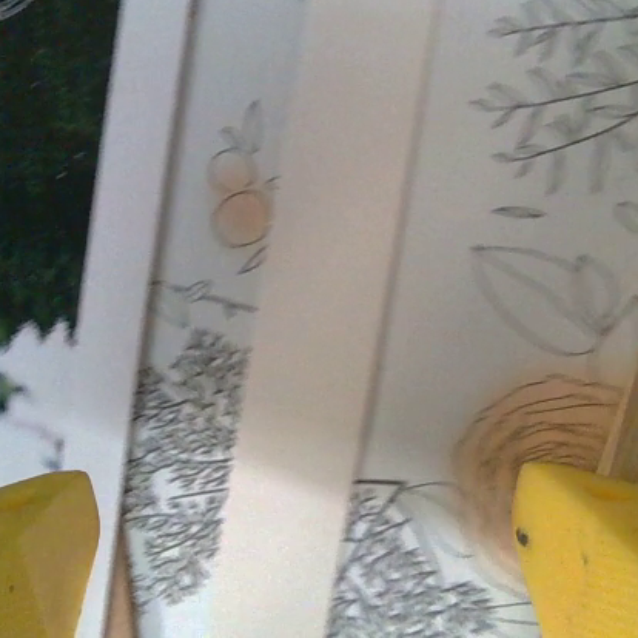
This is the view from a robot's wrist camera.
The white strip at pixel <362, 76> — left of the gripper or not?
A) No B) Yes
A)
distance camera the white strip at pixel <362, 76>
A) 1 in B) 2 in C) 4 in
C)
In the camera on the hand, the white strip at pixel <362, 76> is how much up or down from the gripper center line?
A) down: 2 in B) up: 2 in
B)
